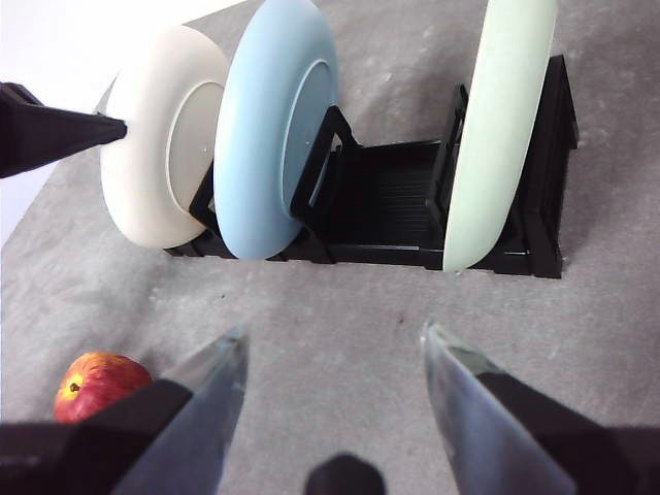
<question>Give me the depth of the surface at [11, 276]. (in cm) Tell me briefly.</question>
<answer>69.2 centimeters.</answer>
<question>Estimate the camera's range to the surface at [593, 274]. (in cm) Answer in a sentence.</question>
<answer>I'd estimate 29.0 centimeters.</answer>
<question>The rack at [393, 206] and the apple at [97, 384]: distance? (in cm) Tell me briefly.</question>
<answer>approx 28.4 centimeters</answer>
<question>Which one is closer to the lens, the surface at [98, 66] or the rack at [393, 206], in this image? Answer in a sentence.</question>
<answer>That would be the rack at [393, 206].</answer>
